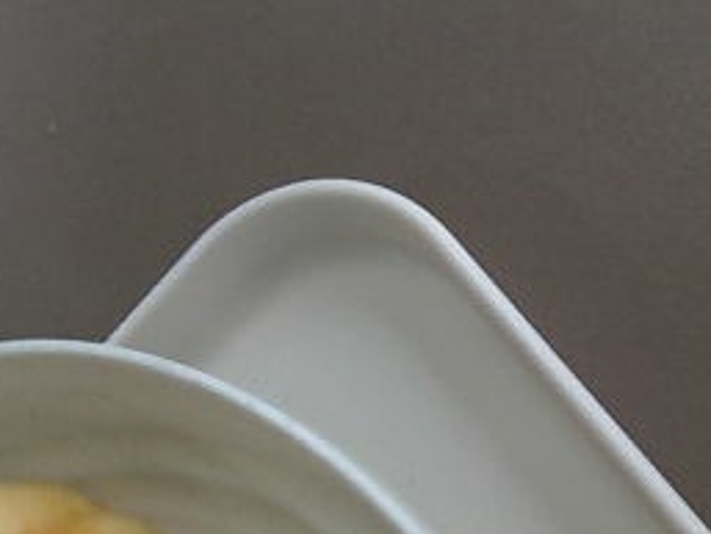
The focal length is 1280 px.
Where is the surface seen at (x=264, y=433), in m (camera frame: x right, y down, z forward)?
(-0.013, 0.023, 0.184)

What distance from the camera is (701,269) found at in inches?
7.94

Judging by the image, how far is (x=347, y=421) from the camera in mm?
229

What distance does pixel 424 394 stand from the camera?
222 millimetres

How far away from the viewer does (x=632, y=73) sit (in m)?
0.216

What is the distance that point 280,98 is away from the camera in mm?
253

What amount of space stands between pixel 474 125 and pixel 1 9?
0.121 metres

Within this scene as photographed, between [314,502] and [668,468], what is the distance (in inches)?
2.23

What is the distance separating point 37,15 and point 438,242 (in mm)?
116

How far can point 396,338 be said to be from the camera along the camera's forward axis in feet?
0.747

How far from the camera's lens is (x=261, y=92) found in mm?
256

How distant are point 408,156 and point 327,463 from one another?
0.251 feet

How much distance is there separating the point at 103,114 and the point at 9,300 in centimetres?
4.3

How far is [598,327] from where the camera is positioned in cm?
20.8

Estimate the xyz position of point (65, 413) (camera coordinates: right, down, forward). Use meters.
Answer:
(-0.044, 0.023, 0.203)

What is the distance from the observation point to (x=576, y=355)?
208 millimetres

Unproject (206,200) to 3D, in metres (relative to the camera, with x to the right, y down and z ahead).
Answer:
(-0.028, -0.012, 0.257)

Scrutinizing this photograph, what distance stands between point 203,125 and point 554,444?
3.92 inches
